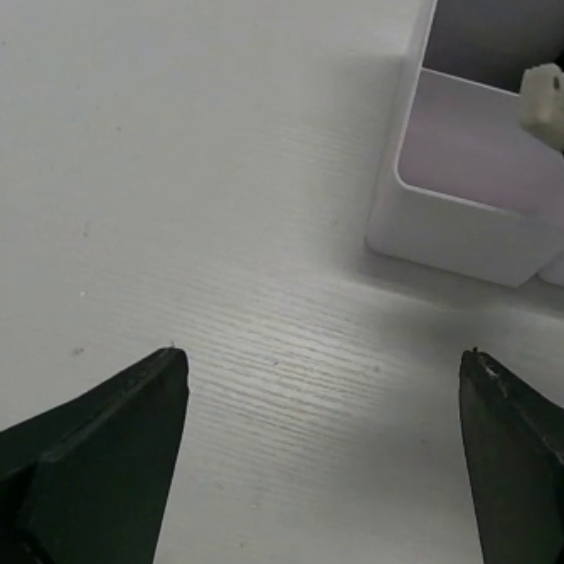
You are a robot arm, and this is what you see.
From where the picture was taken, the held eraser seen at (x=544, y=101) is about 21 cm away.
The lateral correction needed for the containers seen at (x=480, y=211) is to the right.
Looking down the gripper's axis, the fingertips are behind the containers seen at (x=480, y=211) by 13 cm.
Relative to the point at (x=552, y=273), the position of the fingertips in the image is lower.
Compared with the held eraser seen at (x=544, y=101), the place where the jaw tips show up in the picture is lower.
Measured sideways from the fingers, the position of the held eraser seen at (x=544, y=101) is 7 cm to the right.
